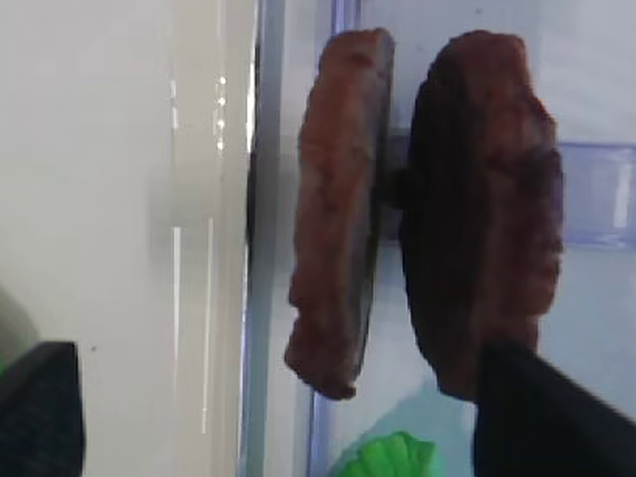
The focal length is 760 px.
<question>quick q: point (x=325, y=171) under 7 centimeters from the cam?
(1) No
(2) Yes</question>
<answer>(1) No</answer>
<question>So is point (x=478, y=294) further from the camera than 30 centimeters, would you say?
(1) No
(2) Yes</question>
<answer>(1) No</answer>
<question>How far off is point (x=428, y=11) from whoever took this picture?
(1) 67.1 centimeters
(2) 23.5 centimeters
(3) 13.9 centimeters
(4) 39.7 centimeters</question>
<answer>(2) 23.5 centimeters</answer>
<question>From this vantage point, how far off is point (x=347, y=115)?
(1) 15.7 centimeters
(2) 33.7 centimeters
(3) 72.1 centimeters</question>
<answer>(1) 15.7 centimeters</answer>
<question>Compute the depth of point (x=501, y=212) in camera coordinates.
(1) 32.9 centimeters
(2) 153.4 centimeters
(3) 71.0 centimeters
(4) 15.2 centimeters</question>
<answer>(4) 15.2 centimeters</answer>
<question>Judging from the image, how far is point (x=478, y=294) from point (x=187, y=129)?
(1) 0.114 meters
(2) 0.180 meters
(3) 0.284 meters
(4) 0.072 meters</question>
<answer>(1) 0.114 meters</answer>
